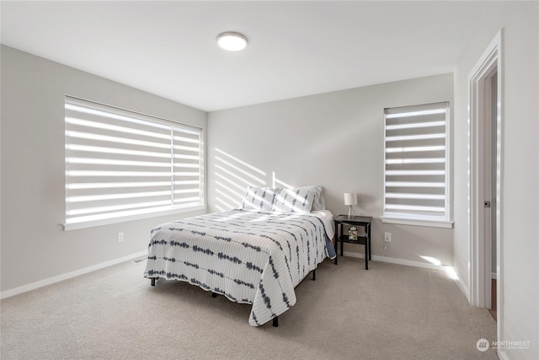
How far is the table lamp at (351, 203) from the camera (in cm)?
345.3
